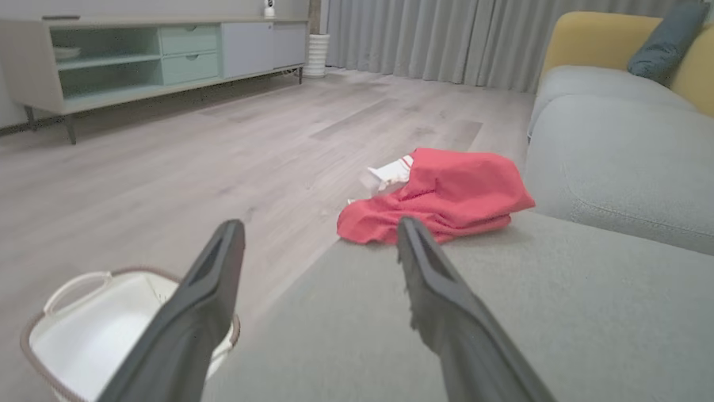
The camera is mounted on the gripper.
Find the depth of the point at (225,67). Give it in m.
The camera is 2.315 metres from the point at (225,67).
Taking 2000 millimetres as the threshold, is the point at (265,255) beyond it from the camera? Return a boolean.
False
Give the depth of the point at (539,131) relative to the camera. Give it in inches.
Depth: 52.8 inches.
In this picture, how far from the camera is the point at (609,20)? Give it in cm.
244.2 centimetres, roughly.
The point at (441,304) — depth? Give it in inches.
3.1 inches, roughly.
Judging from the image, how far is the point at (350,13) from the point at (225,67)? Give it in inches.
About 83.2 inches.
